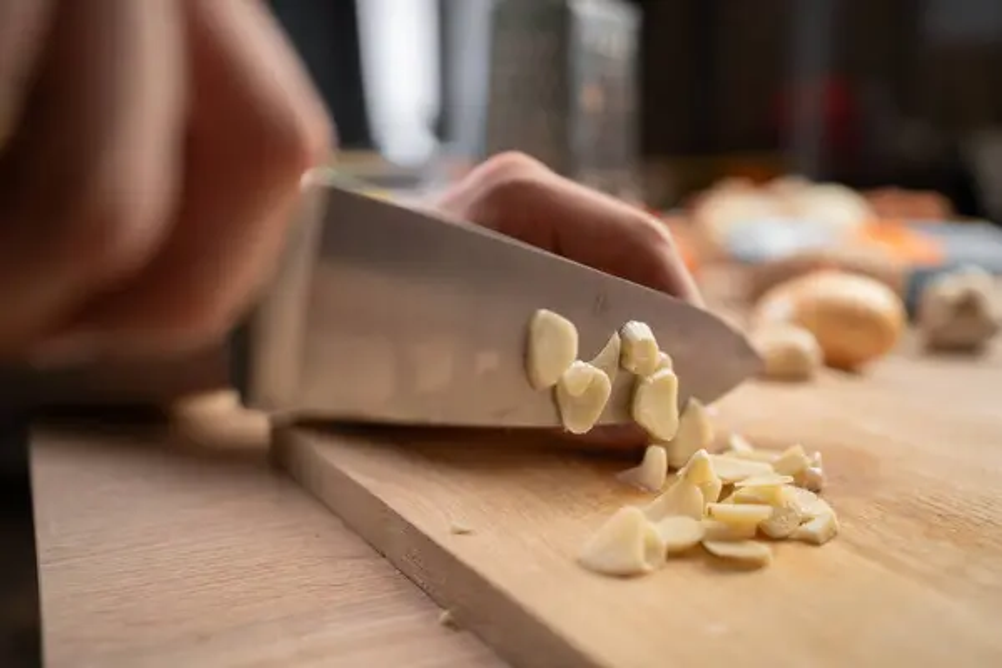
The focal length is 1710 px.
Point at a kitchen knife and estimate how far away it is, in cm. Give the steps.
Location: (446, 323)
Edges: (256, 313), (747, 343)
Apparent size = sqrt((747 - 256)^2 + (343 - 313)^2) = 492 px
Actual size ≈ 13.5 cm
Distance from the camera = focal length * actual size / apparent size = 1710 * 13.5 / 492 = 46.9 cm
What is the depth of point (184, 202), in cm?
36.9
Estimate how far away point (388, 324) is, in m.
0.472
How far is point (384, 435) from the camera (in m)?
0.487
